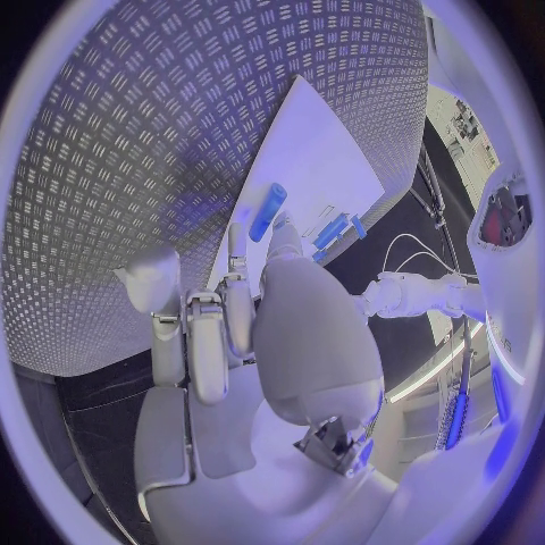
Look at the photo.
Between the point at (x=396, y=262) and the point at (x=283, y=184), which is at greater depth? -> The point at (x=396, y=262), it's more distant.
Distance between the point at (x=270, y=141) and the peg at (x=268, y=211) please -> ~0.05 m
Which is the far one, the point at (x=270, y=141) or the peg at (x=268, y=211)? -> Probably the peg at (x=268, y=211).
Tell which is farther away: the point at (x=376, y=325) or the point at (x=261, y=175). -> The point at (x=376, y=325) is further away.
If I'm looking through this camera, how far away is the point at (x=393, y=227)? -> Depth: 0.62 m.
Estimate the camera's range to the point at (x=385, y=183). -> Somewhere near 0.26 m.
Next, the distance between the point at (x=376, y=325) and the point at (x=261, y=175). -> Estimated: 1.15 m.
